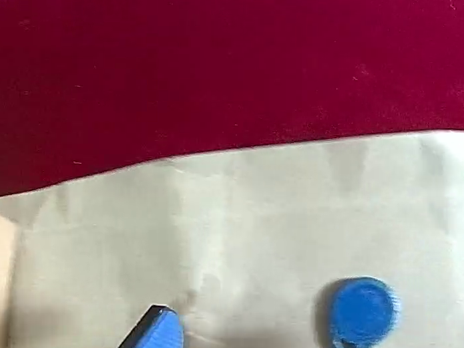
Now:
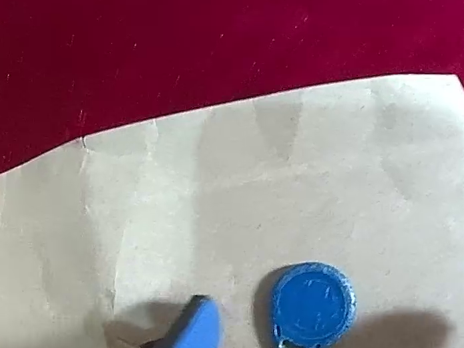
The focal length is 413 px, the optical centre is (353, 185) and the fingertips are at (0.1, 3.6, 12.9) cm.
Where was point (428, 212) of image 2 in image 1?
[460, 243]
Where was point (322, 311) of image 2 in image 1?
[372, 317]
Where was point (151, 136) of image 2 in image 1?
[236, 163]
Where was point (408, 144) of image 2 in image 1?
[447, 189]
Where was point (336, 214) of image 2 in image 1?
[387, 239]
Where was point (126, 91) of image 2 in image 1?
[195, 120]
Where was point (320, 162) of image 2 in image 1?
[376, 197]
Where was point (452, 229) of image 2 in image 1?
out of view
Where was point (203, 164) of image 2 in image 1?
[280, 191]
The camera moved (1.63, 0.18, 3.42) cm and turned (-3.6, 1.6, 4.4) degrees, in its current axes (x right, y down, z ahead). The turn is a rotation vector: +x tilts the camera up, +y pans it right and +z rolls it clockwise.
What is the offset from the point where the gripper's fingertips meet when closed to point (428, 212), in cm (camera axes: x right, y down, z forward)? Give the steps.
Match in image 1: (460, 243)
Lens distortion: too large to triangulate
Depth by eye ~ 13.8 cm
Right of the camera = (x - centre x) * depth / focal length = (428 - 353) * 13.8 / 413 = 2.5 cm
Down from the camera = (y - centre y) * depth / focal length = (212 - 185) * 13.8 / 413 = 0.9 cm
From the fingertips = (right, down, depth) - fingertips = (2.5, 0.9, 13.8) - (0.1, 3.6, 12.9) = (2.4, -2.7, 0.9) cm
If I closed now, would that point be between the fingertips? no
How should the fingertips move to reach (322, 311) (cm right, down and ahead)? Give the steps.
Match in image 1: (372, 317)
Lens distortion: small
With the camera's turn undone = (372, 317) rotated by (3.6, -1.6, -4.4) degrees = (369, 287)
Parallax in x = 369 - 322 = 47 px
Pixels from centre = 369 - 353 = 16 px
Depth = (focal length * move right - pixels from centre * move ahead) / parallax = (413 * 1.63 - 16 * 3.42) / 47 = (673.19 - 54.72) / 47 = 618.47 / 47 = 13.2 cm
Right of the camera = (x - centre x) * depth / focal length = (322 - 353) * 13.2 / 413 = -1.0 cm
Down from the camera = (y - centre y) * depth / focal length = (311 - 185) * 13.2 / 413 = 4.0 cm
From the fingertips = (right, down, depth) - fingertips = (-1.0, 4.0, 13.2) - (0.1, 3.6, 12.9) = (-1.1, 0.4, 0.3) cm
If I closed now, would that point be between the fingertips? yes
